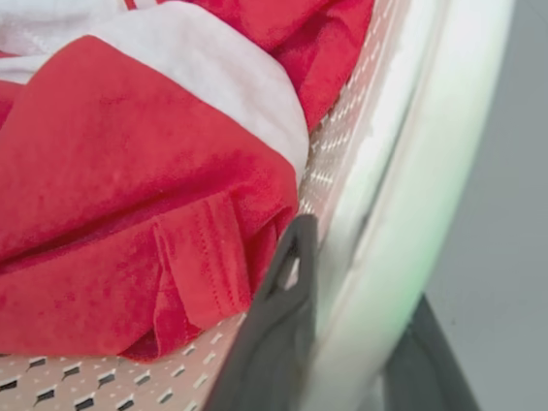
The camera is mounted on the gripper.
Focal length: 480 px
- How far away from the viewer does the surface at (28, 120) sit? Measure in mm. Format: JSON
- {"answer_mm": 172}
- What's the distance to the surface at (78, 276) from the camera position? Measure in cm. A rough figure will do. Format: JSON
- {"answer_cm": 18}
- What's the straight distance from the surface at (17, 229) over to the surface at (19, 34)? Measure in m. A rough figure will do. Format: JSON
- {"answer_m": 0.09}
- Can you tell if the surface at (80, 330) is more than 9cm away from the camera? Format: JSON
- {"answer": true}
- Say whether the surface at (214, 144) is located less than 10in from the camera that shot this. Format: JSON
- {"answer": true}
